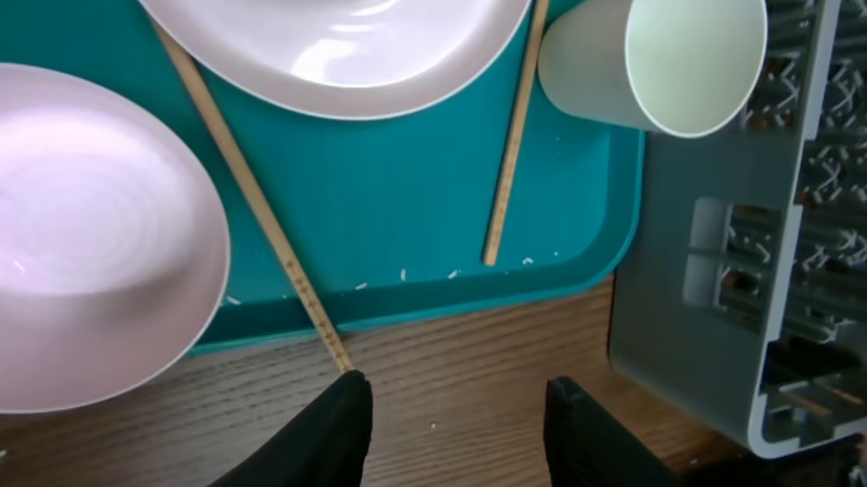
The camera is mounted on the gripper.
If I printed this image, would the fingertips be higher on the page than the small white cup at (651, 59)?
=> no
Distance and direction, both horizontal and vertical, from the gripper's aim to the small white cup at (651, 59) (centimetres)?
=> right 9.1 centimeters, then up 4.9 centimeters
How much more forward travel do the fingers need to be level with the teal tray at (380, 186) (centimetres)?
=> 15.4 centimeters
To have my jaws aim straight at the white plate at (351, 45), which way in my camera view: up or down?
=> up
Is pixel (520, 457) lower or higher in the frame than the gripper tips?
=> lower
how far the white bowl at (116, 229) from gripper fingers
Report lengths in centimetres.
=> 18.1 centimeters
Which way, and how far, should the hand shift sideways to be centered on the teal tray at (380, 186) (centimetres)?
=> left 4.0 centimeters
